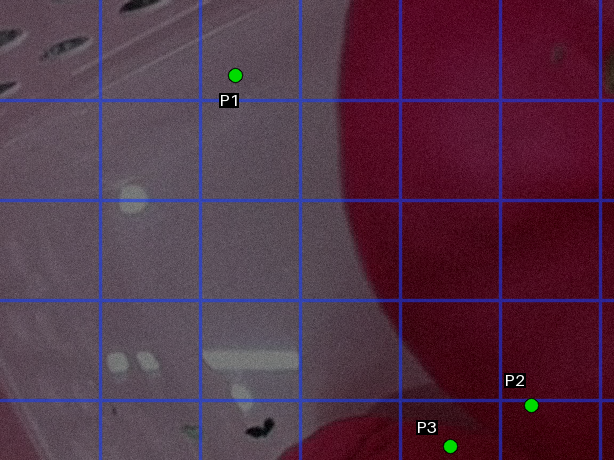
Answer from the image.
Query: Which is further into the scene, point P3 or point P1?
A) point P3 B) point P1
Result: B
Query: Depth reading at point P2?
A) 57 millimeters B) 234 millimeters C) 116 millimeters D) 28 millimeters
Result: A
